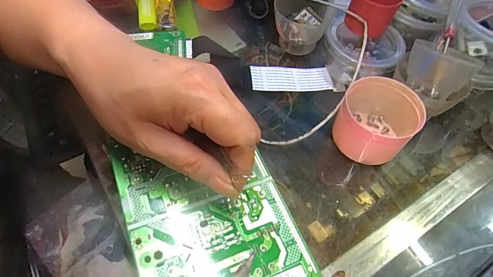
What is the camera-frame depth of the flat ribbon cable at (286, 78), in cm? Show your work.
Edge pixels: (251, 79), (332, 80)
Real span across the line of sight: about 8.6 cm
Apparent span = sqrt((332 - 251)^2 + (80 - 79)^2) = 81 px
Focal length: about 310 px
Depth = focal length * real span / apparent span = 310 * 8.6 / 81 = 32.9 cm
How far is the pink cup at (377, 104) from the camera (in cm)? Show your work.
Edge pixels: (399, 81), (358, 162)
Real span across the line of sight: about 8.1 cm
Apparent span = sqrt((399 - 358)^2 + (162 - 81)^2) = 91 px
Depth = focal length * real span / apparent span = 310 * 8.1 / 91 = 27.6 cm
